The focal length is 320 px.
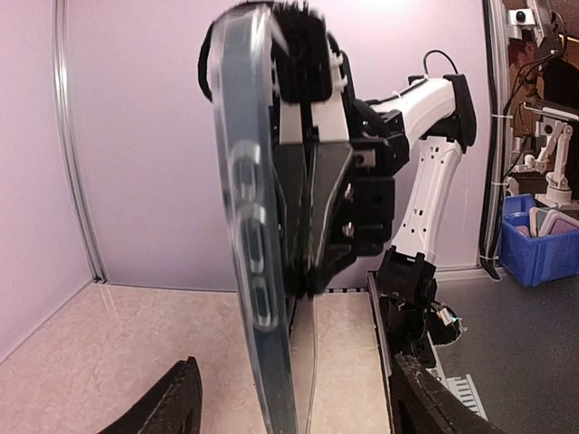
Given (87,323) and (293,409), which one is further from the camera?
(87,323)

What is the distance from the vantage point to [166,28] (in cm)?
57.8

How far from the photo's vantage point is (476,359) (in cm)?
40.6

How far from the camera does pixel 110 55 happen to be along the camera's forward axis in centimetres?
60.9

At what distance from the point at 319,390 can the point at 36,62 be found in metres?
0.912

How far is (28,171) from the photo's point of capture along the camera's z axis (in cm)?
55.8

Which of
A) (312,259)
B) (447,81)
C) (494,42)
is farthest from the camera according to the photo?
(494,42)

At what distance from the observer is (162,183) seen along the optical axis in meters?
0.698

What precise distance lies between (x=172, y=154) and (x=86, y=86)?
1.020ft

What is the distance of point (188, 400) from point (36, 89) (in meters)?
0.834

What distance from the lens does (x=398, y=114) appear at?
11.80 inches

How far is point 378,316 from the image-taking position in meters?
0.553

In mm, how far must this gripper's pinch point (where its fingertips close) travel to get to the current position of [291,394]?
13

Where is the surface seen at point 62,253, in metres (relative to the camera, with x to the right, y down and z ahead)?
(-0.584, 0.093, 0.674)

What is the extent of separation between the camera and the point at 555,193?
0.932 meters

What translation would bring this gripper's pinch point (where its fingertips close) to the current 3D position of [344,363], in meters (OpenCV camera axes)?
(0.082, 0.175, 0.359)

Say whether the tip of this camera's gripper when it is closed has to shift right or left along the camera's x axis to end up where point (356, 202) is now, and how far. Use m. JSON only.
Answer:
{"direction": "right", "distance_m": 0.035}

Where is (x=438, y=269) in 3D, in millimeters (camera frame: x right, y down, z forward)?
(337, 120, 670)

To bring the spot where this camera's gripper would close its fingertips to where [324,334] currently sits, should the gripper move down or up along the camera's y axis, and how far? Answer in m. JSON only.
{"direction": "down", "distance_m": 0.152}

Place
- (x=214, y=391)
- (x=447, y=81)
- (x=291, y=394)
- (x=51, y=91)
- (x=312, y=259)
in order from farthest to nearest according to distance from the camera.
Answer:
1. (x=51, y=91)
2. (x=214, y=391)
3. (x=447, y=81)
4. (x=312, y=259)
5. (x=291, y=394)

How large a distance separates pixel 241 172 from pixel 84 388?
1.780 feet

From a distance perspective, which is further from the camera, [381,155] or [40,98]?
[40,98]

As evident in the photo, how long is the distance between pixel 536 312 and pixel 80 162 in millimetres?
1106

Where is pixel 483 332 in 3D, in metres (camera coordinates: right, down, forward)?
(0.335, 0.199, 0.460)

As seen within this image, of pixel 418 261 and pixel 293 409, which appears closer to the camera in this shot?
pixel 293 409

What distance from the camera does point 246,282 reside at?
2.82 inches

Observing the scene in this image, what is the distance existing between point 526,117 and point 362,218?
25.01 inches
